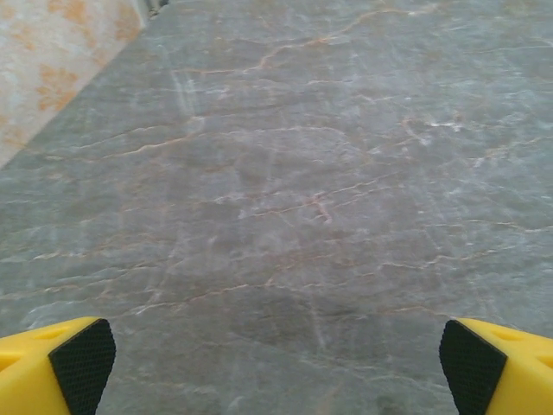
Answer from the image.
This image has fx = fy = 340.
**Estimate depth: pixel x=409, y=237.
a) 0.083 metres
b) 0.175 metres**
b) 0.175 metres

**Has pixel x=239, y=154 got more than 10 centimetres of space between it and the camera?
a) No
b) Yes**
b) Yes

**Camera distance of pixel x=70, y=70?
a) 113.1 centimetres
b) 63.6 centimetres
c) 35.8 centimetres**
c) 35.8 centimetres

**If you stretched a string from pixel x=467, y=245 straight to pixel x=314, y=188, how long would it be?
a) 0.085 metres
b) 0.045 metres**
a) 0.085 metres

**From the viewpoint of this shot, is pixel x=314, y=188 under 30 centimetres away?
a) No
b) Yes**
b) Yes

